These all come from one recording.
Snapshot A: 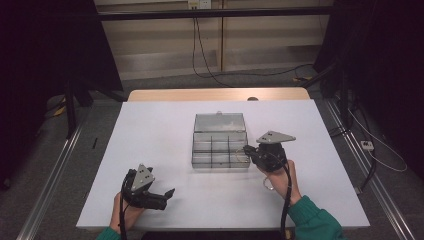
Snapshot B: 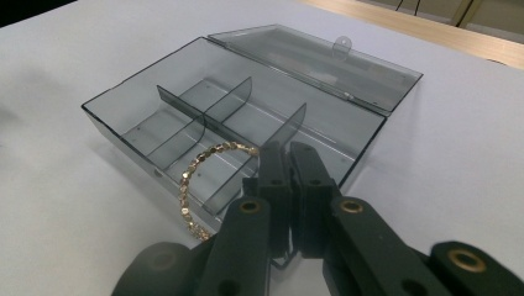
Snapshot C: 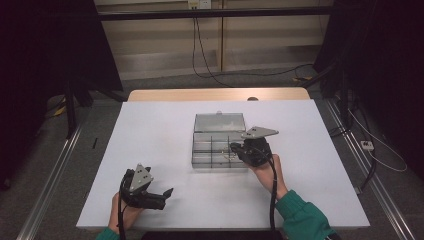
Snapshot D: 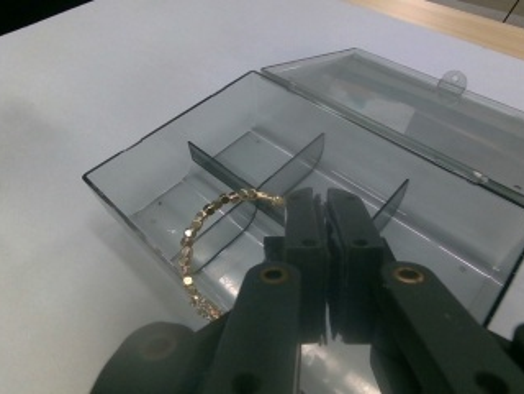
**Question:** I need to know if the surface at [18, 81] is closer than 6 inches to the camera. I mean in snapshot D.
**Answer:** No

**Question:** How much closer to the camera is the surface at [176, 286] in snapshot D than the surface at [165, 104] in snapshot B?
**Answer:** 2.5 inches

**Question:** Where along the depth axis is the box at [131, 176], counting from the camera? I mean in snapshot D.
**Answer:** 8.1 inches

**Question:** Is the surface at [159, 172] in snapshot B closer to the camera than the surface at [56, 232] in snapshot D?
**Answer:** Yes

